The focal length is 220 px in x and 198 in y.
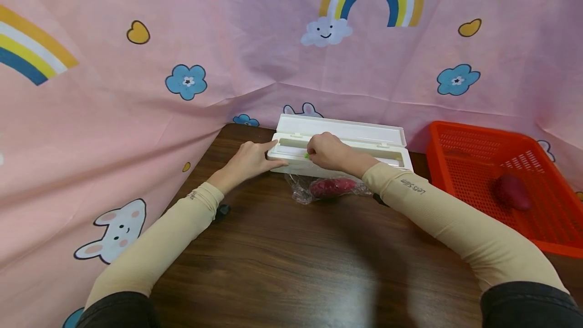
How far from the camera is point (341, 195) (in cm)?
52.9

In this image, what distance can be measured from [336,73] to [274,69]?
15.0 cm

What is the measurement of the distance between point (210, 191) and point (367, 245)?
1.099 feet

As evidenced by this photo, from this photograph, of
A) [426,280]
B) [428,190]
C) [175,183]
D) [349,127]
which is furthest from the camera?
[349,127]

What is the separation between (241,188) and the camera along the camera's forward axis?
0.542 meters

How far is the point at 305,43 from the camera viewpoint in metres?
0.480

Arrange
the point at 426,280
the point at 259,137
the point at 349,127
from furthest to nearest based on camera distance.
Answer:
1. the point at 259,137
2. the point at 349,127
3. the point at 426,280

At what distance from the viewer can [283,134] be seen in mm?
562

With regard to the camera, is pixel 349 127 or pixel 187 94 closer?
pixel 187 94

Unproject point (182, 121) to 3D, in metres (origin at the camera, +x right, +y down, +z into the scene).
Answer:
(-0.256, -0.101, 0.477)

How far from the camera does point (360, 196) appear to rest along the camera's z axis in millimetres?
535

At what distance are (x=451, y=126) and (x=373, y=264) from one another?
453 mm

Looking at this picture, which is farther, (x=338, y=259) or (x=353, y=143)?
(x=353, y=143)

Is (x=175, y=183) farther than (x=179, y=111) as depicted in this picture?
Yes

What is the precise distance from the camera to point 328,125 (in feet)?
1.934

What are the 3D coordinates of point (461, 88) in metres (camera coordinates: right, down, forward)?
(0.368, -0.189, 0.500)

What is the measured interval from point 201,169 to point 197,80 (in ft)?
0.803

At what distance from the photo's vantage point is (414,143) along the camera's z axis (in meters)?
0.641

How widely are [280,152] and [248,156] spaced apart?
95 mm

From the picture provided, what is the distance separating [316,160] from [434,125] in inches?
14.24

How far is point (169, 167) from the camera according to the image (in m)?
0.477

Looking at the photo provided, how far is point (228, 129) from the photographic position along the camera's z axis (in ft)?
2.248

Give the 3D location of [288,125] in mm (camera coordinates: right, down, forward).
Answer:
(-29, -111, 576)
